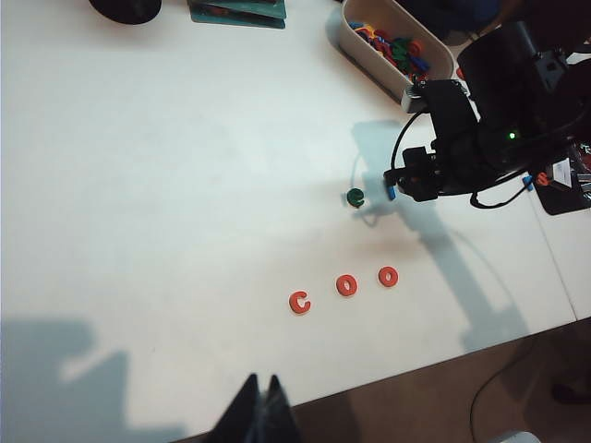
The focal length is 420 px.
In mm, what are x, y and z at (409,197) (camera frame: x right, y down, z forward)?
(144, -34, 570)

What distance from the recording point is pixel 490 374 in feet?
4.467

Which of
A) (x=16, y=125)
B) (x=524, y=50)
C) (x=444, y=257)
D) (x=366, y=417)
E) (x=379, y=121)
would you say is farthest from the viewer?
(x=366, y=417)

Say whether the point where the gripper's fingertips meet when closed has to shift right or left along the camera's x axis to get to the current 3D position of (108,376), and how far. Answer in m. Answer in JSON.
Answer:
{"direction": "left", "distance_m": 0.164}

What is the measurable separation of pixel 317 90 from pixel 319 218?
0.617 ft

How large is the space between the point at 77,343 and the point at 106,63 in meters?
0.308

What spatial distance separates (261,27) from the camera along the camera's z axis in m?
0.579

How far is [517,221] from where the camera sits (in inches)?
24.75

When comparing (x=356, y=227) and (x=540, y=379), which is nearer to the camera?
(x=356, y=227)

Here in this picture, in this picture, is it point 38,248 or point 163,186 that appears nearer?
point 38,248

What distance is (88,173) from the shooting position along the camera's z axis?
42.9cm

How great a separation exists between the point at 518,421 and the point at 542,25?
1180 millimetres

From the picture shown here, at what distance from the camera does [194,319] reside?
418 millimetres

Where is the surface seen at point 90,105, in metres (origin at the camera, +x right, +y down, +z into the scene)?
(-0.229, -0.126, 0.455)

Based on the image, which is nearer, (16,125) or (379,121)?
(16,125)

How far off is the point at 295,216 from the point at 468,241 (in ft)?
0.835

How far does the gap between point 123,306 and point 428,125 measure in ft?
1.583

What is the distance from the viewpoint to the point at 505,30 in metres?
0.330

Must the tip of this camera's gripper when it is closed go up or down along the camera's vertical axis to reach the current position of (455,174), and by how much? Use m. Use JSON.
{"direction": "up", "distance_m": 0.085}

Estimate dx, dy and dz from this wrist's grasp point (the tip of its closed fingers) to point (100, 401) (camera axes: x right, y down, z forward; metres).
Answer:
(-0.168, 0.118, 0.272)

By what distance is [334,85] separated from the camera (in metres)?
0.591

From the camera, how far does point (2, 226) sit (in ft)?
1.268

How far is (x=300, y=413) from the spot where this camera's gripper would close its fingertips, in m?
1.118

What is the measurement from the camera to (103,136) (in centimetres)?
44.9

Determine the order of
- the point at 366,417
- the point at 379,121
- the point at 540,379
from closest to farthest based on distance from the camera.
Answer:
the point at 379,121 < the point at 366,417 < the point at 540,379

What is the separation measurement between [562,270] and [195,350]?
540mm

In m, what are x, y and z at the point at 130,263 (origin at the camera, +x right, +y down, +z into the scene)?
(-0.170, 0.040, 0.415)
